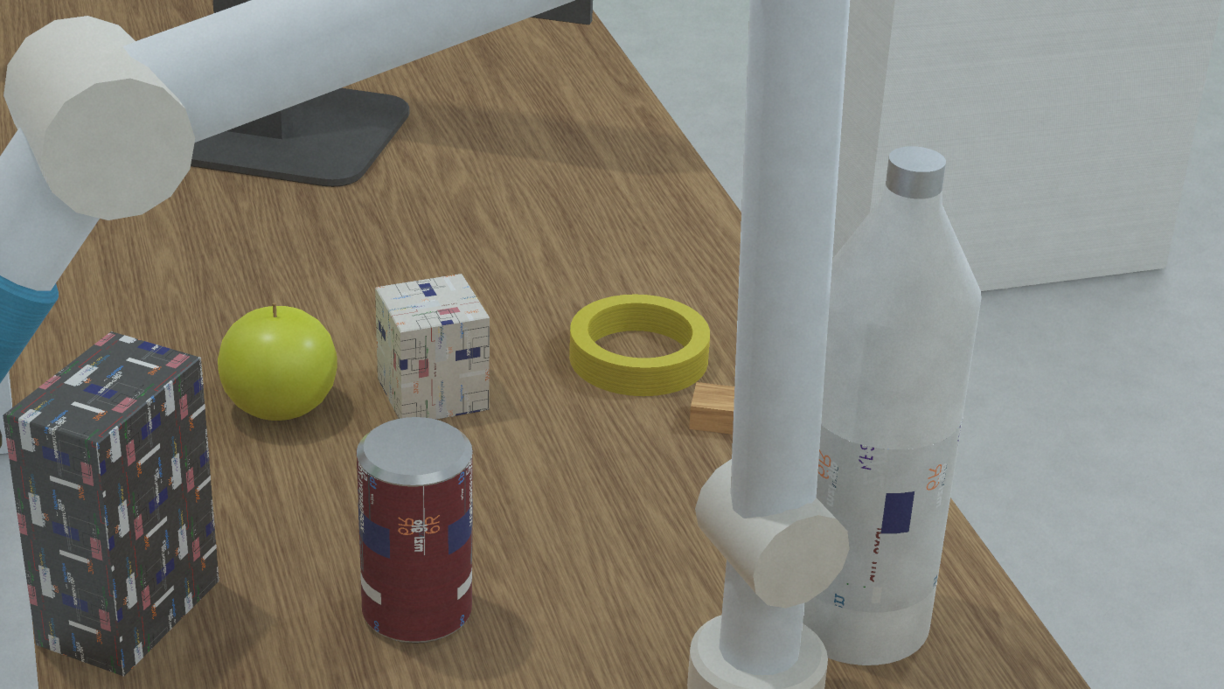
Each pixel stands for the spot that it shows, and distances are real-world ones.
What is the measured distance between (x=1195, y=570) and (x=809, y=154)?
1.75 meters

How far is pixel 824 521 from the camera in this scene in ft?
3.54

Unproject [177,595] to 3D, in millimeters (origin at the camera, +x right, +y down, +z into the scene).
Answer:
(-256, 148, 1198)

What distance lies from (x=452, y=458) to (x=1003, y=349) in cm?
194.6

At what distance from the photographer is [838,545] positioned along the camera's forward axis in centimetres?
109.1

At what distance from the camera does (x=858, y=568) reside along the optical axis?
1.16 m

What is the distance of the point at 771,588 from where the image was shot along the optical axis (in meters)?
1.08

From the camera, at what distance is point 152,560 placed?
116.2cm

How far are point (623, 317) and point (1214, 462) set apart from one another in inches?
59.03

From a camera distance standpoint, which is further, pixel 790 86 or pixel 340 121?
pixel 340 121

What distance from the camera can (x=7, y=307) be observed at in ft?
2.63

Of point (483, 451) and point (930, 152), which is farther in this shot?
point (483, 451)

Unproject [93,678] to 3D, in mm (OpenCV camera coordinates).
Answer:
(-297, 191, 1164)

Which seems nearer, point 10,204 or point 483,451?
point 10,204

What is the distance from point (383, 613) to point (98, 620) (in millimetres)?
162

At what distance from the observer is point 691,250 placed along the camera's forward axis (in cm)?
161.7

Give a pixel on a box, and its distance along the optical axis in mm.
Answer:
(433, 348), 1368 mm

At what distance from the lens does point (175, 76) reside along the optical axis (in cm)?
79.5
